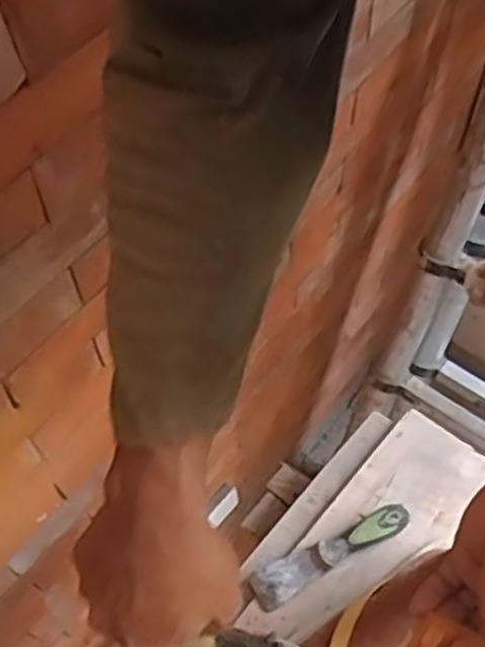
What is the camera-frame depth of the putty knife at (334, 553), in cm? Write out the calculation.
Opposite edges: (251, 597), (402, 504)
Real size parallel to the image plane ≈ 19.1 cm
Apparent size = √((402 − 251)² + (597 − 504)²) = 177 px
Focal length ≈ 780 px
Depth = focal length × real size / apparent size = 780 × 19.1 / 177 = 84.2 cm
